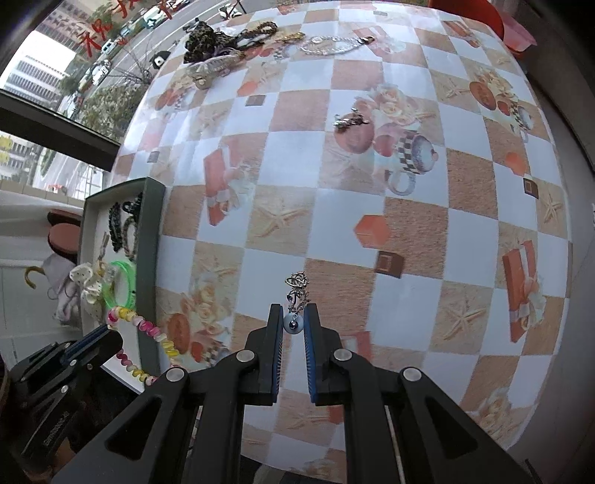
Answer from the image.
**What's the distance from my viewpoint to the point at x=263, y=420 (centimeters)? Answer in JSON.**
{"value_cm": 20.3}

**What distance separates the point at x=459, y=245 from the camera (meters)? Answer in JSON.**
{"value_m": 0.167}

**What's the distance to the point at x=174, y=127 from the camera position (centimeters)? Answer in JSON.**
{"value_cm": 27.8}

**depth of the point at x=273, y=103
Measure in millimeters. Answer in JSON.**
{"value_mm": 233}

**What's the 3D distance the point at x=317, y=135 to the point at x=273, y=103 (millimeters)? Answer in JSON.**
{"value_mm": 79}

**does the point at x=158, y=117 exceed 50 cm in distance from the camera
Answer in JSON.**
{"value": false}

